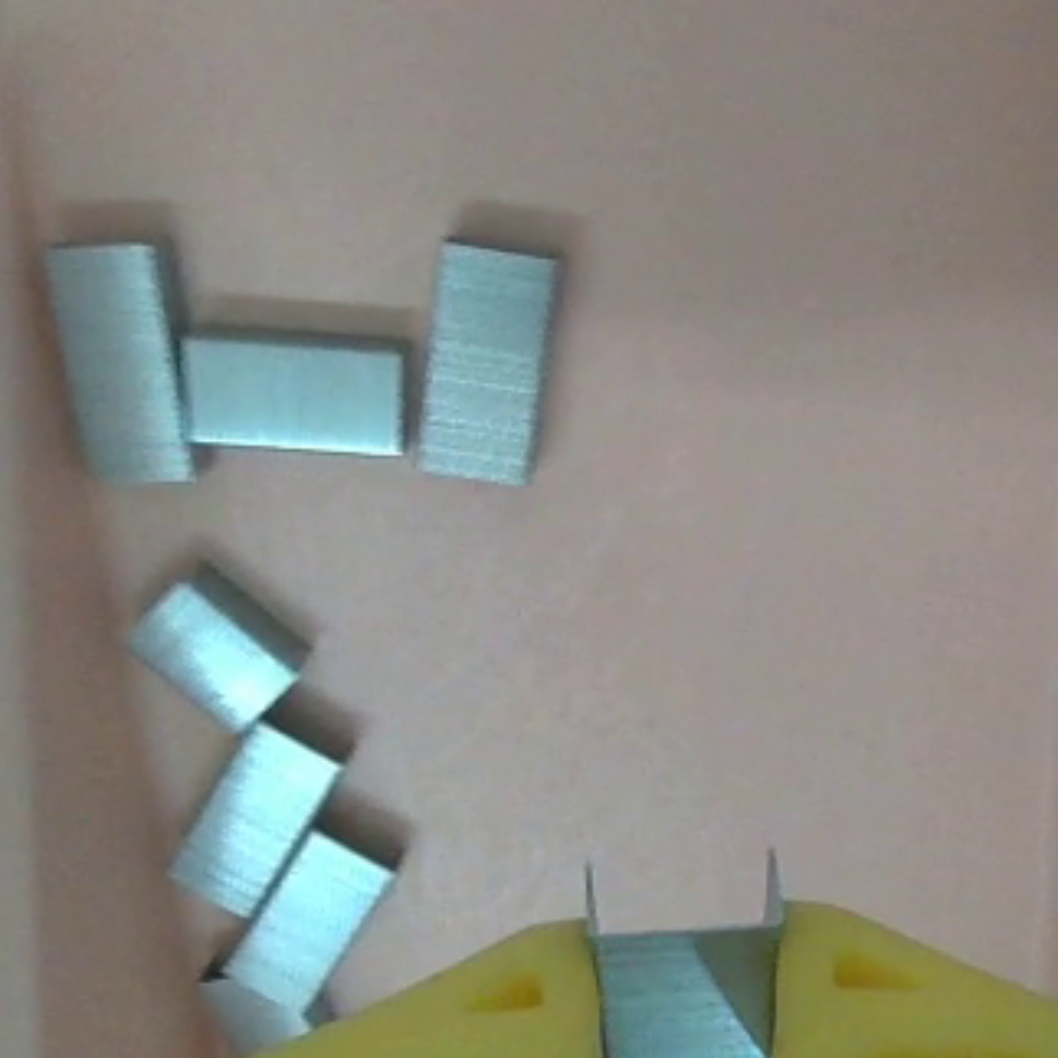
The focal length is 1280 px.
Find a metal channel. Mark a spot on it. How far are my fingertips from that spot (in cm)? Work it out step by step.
Where the fingertips would meet: pixel (687, 983), depth ≈ 9.3 cm
Metal channel: pixel (113, 286), depth ≈ 13.9 cm
Ahead = object depth - fingertip depth = 13.9 - 9.3 = 4.6 cm
Right of the fingertips ≈ -6.2 cm
Down from the fingertips ≈ -5.9 cm
Distance = √(ahead² + right² + down²) = √(4.6² + (-6.2)² + (-5.9)²) = 9.7 cm
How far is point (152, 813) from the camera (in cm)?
16.3
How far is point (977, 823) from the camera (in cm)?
16.5
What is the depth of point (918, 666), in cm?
15.7
